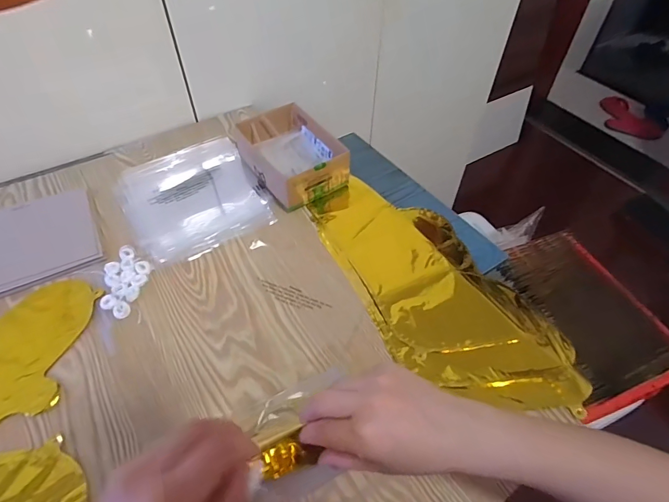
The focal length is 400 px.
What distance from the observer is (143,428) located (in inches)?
17.15

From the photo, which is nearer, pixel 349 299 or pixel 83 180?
pixel 349 299

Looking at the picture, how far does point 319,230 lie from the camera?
0.632 metres

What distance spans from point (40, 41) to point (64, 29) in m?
0.043

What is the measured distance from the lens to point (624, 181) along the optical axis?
208.9cm

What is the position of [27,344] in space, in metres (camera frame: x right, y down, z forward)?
(-0.387, 0.118, 0.492)

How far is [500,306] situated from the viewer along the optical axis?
0.565 m

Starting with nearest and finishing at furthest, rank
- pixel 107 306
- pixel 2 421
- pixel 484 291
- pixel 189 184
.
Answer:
pixel 2 421 → pixel 107 306 → pixel 484 291 → pixel 189 184

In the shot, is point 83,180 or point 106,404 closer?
point 106,404

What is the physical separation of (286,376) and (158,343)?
0.171 m

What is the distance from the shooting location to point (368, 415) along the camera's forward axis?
0.276 meters

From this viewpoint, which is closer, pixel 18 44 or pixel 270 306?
pixel 270 306

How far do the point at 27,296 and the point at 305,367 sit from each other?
40.2 cm

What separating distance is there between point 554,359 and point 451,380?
13.7 cm

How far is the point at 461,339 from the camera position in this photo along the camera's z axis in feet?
1.709

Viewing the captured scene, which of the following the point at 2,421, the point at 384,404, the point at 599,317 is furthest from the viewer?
the point at 599,317

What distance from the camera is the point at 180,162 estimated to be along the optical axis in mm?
740

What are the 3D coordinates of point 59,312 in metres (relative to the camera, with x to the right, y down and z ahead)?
(-0.365, 0.082, 0.519)

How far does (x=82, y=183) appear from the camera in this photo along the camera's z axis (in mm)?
697

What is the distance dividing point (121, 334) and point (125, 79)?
51.2cm

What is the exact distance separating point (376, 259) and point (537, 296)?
494 millimetres

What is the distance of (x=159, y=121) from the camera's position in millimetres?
818

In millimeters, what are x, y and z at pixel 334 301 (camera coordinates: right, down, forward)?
(-1, 70, 548)
